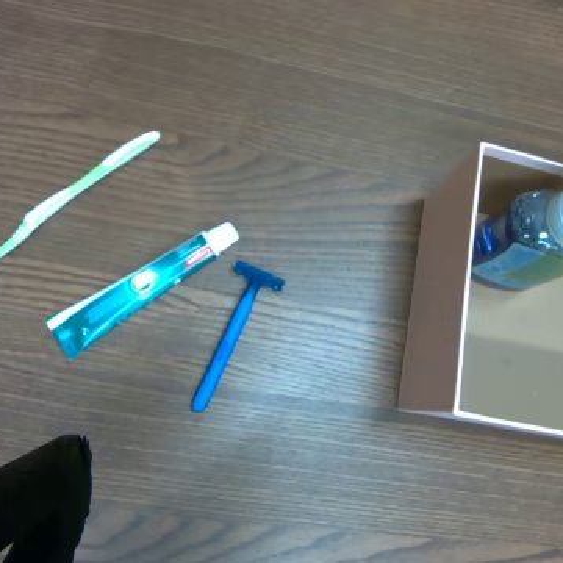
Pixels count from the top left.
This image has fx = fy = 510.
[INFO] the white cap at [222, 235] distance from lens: 15.0 in
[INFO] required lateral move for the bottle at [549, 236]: Right
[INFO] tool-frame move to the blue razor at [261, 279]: 2.4 in left, 3.8 in down, 11.0 in forward
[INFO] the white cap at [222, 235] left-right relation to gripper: Left
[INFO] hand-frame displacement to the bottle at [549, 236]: 5.5 in right, 2.0 in down, 9.8 in forward
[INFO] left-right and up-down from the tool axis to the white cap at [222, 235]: 3.5 in left, 2.5 in down
